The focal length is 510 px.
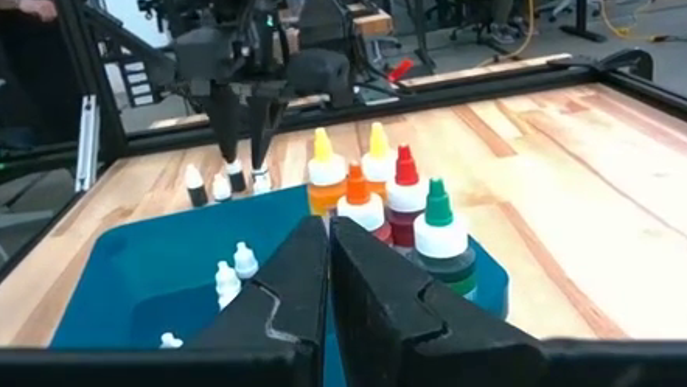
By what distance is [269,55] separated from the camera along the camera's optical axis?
0.442 metres

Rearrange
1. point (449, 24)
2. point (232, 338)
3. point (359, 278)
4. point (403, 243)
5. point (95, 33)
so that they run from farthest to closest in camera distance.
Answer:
point (449, 24) → point (95, 33) → point (403, 243) → point (359, 278) → point (232, 338)

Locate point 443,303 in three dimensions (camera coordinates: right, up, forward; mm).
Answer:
(13, -15, 71)

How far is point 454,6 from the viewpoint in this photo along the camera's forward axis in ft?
14.012

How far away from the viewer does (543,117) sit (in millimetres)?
668

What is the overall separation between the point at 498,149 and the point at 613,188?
140mm

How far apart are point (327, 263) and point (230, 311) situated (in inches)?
0.94

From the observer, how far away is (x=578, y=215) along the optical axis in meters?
0.447

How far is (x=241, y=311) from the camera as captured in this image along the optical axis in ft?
0.216

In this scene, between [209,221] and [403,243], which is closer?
[403,243]

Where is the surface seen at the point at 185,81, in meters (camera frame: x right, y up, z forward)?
(-0.139, 0.099, 0.428)

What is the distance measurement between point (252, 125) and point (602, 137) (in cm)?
39.1

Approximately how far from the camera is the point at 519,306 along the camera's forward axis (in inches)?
13.97

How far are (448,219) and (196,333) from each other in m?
0.209

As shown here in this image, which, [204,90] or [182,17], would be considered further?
[204,90]

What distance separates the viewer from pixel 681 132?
572 mm

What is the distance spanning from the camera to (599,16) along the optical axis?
473.1cm

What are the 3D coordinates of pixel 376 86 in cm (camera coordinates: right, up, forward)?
(5.0, 16.6, 78.1)

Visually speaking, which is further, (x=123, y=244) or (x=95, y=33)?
(x=95, y=33)

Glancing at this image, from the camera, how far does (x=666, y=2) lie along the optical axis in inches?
188.80

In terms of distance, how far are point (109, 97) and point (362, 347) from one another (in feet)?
2.458

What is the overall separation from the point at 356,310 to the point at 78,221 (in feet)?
1.921

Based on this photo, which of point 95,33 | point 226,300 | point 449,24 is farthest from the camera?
point 449,24
